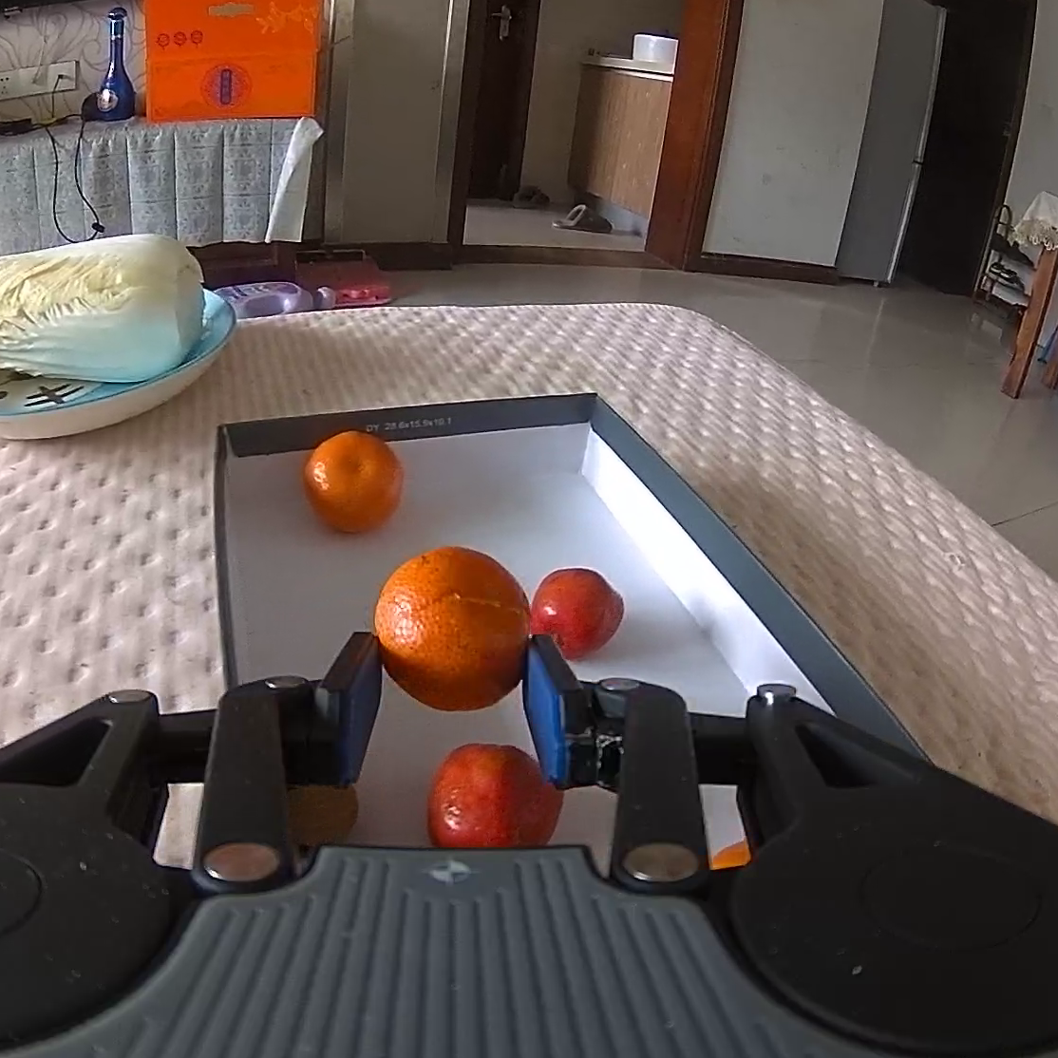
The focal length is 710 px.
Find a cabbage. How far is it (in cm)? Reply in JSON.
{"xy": [114, 308], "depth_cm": 33.7}
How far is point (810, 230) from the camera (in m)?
2.62
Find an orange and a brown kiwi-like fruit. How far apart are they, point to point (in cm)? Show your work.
Orange: at (452, 616), depth ≈ 14.2 cm
Brown kiwi-like fruit: at (320, 813), depth ≈ 16.7 cm
Offset in the image plane ≈ 6.7 cm
Depth offset = 16.7 − 14.2 = 2.5 cm
Distance = √(offset in the image plane² + depth offset²) = √(6.7² + 2.5²) = 7.2 cm
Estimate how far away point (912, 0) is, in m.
2.07
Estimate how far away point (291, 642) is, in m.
0.23
